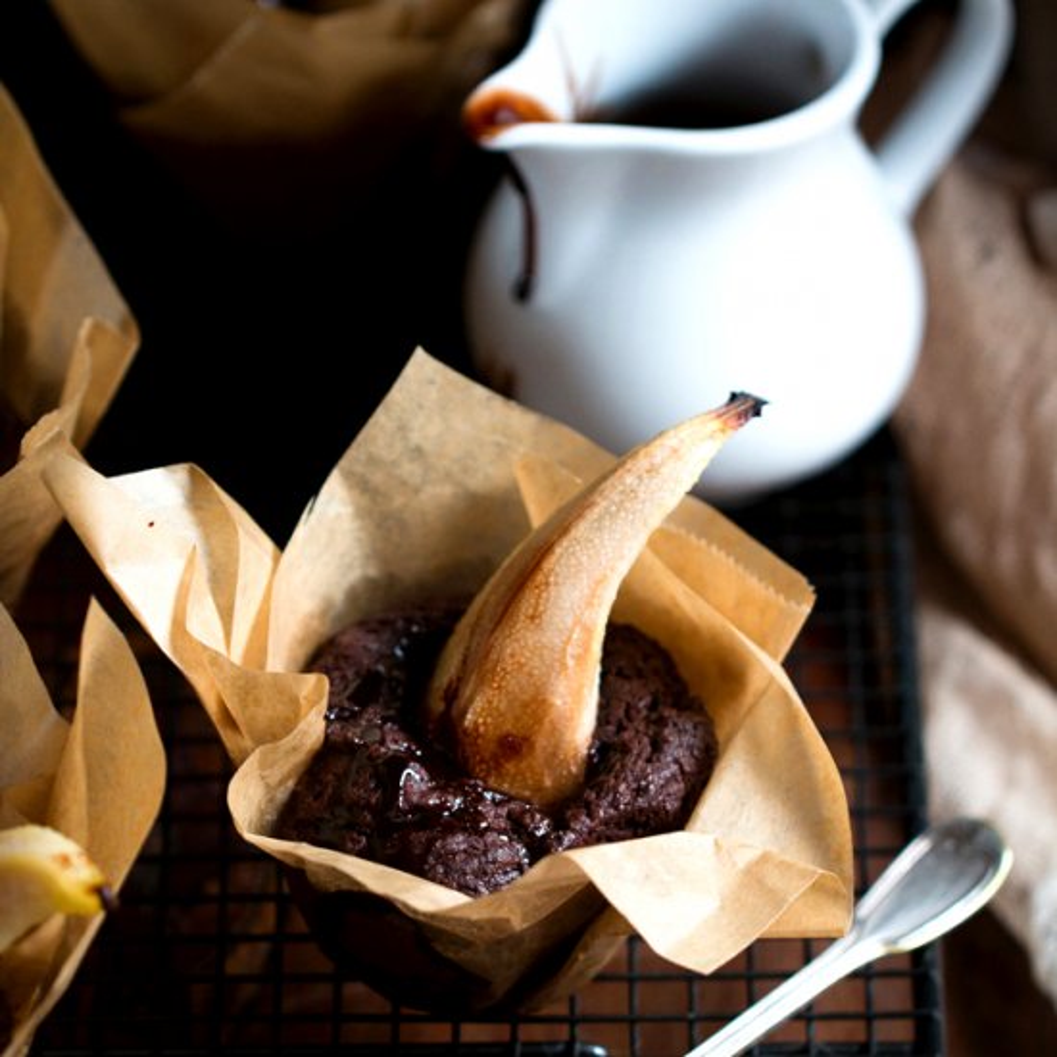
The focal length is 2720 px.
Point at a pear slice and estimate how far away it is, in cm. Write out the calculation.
Location: (562, 615)
Edges: (469, 773), (742, 393)
Size in pixels = √((742 - 469)² + (773 - 393)²) = 468 px
Real size ≈ 7.9 cm
Distance from the camera = focal length × real size / size in pixels = 2720 × 7.9 / 468 = 45.9 cm
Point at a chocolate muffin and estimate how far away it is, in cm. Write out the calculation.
Location: (456, 810)
Edges: (302, 775), (713, 756)
Size in pixels = √((713 - 302)² + (775 - 756)²) = 411 px
Real size ≈ 7.0 cm
Distance from the camera = focal length × real size / size in pixels = 2720 × 7.0 / 411 = 46.3 cm
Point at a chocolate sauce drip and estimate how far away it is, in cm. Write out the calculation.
Location: (527, 235)
Edges: (510, 158), (527, 298)
Size in pixels = √((527 - 510)² + (298 - 158)²) = 141 px
Real size ≈ 2.8 cm
Distance from the camera = focal length × real size / size in pixels = 2720 × 2.8 / 141 = 54.0 cm
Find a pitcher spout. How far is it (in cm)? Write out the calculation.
Location: (502, 112)
Edges: (464, 118), (552, 110)
Size in pixels = √((552 - 464)² + (118 - 110)²) = 88 px
Real size ≈ 1.6 cm
Distance from the camera = focal length × real size / size in pixels = 2720 × 1.6 / 88 = 49.5 cm
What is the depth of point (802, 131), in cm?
50.8
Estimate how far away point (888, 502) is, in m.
0.594
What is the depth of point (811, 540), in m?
0.596
